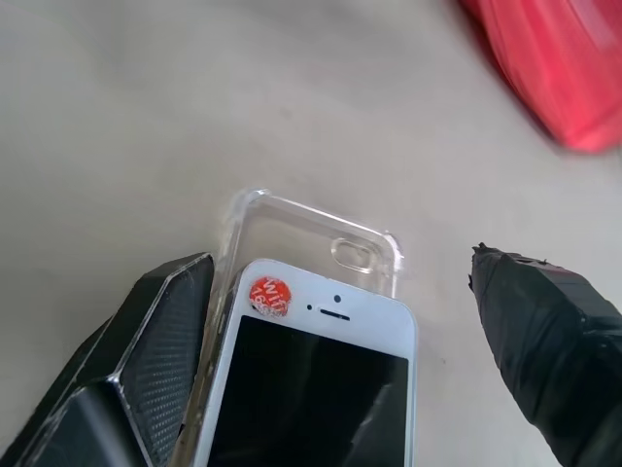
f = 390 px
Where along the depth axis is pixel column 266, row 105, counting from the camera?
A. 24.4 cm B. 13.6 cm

B.

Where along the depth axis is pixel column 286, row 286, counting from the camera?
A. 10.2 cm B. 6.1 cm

A.

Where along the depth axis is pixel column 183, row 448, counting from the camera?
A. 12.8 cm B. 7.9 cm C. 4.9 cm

B.

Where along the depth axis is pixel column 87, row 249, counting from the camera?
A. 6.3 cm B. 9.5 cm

B.

